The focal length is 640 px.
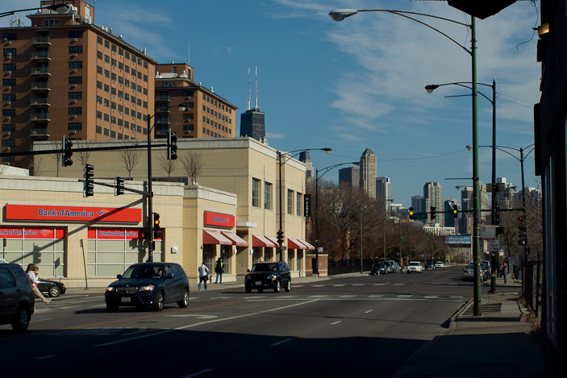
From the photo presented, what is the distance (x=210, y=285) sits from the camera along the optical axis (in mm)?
43470

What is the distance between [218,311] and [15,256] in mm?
21931

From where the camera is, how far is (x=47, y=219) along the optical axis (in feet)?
129

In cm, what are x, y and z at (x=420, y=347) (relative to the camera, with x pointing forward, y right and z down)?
(1375, 295, 342)

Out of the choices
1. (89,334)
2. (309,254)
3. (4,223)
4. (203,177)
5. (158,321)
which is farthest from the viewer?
(309,254)

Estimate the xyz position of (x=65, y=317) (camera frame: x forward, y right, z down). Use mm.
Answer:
(20132, -6857, 4063)

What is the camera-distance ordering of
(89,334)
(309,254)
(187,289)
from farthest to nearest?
(309,254) > (187,289) > (89,334)

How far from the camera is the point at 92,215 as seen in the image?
40765mm

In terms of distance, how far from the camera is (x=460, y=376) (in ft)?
32.7

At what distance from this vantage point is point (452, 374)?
10168mm

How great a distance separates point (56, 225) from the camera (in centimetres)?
3977

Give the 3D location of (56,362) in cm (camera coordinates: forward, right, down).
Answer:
(1104, -391, 299)

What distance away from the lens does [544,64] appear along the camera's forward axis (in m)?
10.4

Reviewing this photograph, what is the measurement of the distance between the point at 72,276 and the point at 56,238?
2568 mm

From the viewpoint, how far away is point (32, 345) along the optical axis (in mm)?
13221

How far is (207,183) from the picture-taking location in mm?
54815

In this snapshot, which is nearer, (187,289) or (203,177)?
(187,289)

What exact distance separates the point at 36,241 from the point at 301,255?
35.1 meters

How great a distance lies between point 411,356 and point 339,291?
77.8 ft

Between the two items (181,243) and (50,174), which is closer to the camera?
(181,243)

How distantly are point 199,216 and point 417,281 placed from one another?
62.5 feet

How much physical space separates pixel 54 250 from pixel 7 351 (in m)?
29.1

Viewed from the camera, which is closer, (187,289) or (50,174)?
(187,289)
